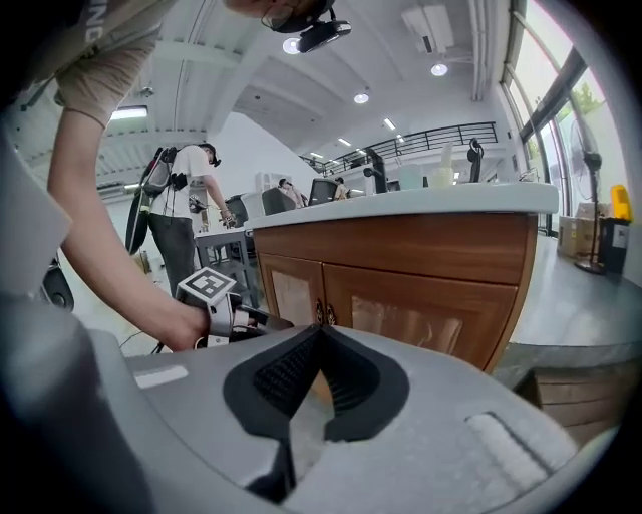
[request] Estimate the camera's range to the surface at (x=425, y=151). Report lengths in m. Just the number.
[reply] 3.90
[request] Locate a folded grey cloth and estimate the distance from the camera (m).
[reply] No folded grey cloth in view
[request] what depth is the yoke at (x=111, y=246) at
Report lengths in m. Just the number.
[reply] Yoke not found
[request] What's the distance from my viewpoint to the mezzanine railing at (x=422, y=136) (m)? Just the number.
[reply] 3.95
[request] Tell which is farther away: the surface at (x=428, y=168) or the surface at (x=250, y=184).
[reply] surface at (x=428, y=168)
